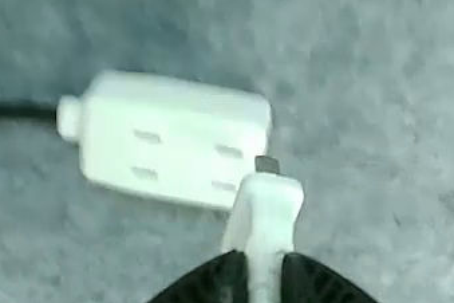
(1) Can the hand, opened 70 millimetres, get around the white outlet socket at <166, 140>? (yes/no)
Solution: yes
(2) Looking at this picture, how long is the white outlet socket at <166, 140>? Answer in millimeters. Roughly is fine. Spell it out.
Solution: fifty-five millimetres
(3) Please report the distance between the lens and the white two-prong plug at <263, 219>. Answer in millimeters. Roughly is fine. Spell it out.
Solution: one hundred thirty-nine millimetres
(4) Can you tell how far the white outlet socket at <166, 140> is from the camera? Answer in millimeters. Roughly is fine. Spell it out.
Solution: one hundred sixty millimetres
